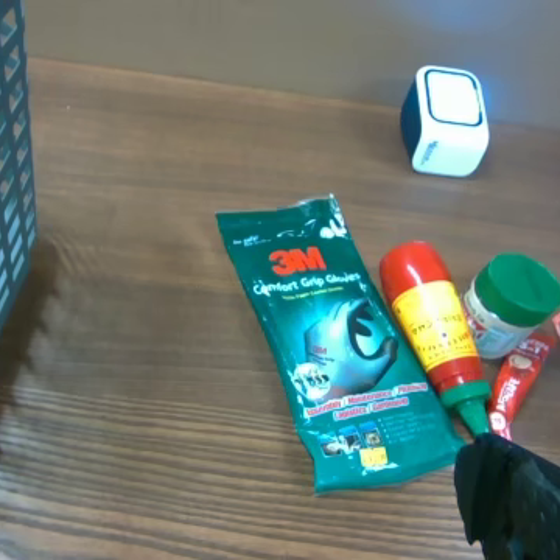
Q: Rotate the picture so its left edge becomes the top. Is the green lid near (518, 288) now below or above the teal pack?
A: below
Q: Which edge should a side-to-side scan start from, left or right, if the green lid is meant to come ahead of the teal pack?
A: right
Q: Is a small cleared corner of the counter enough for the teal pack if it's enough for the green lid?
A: no
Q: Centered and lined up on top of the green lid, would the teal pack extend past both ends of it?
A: yes
